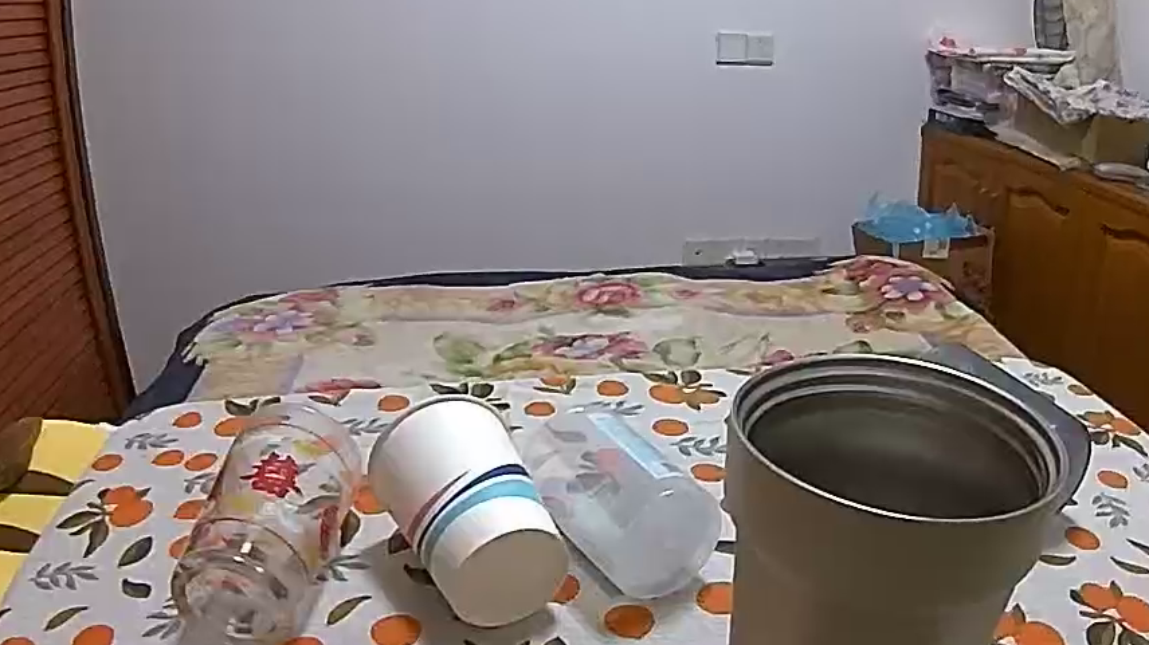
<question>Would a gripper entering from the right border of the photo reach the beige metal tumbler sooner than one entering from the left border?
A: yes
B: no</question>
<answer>A</answer>
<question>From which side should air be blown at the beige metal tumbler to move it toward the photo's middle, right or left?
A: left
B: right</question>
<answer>B</answer>
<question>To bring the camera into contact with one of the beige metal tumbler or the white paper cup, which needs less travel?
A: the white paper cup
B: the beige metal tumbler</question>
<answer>B</answer>
